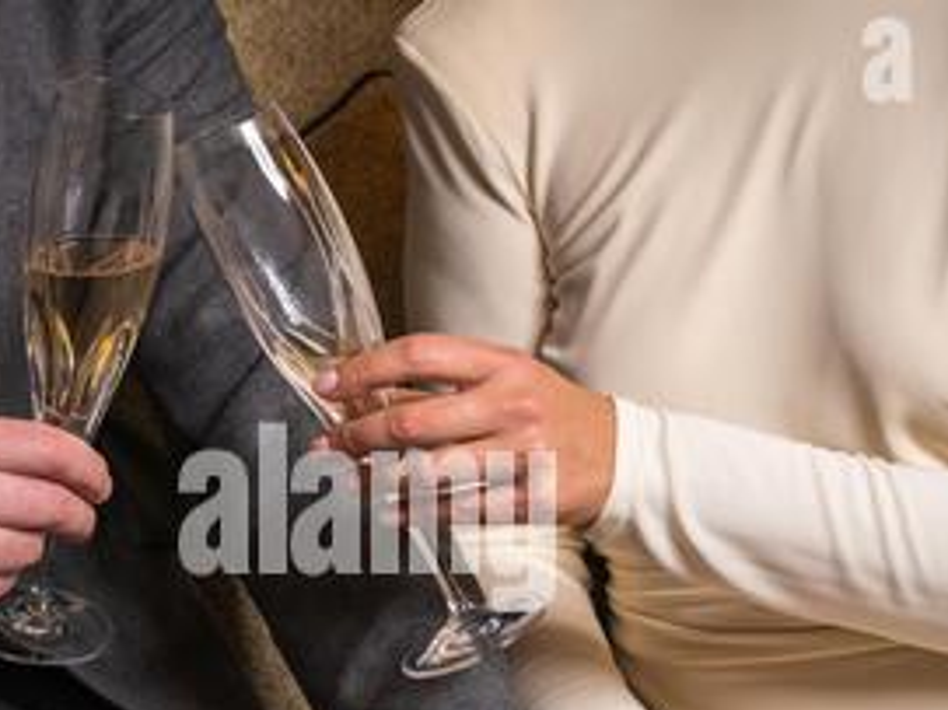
Q1. What's the overall length of the champagne flute located at (x=85, y=316)?
(1) 1.4 feet
(2) 2.7 feet
(3) 0.8 feet
(4) 5.2 feet
A1. 3

Q2. Estimate the camera's range to the champagne flute located at (x=85, y=316).
(1) 10.6 feet
(2) 4.5 feet
(3) 6.9 feet
A2. 2

